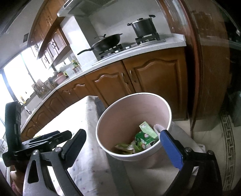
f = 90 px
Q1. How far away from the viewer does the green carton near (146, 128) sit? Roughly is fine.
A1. approximately 33 cm

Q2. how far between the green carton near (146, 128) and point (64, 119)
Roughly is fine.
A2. approximately 44 cm

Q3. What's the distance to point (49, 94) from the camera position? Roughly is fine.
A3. approximately 127 cm

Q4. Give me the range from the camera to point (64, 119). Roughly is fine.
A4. approximately 45 cm

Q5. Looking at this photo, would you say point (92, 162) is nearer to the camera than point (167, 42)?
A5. yep

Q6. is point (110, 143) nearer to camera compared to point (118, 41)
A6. yep

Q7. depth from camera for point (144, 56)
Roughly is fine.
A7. approximately 55 cm

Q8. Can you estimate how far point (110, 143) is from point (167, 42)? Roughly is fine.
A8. approximately 62 cm

